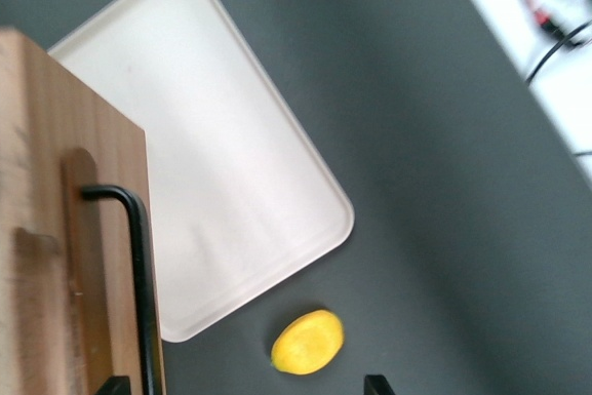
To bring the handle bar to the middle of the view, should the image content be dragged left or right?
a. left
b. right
b.
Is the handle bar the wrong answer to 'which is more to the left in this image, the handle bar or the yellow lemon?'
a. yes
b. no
b.
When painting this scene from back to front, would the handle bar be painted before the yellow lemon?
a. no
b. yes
a.
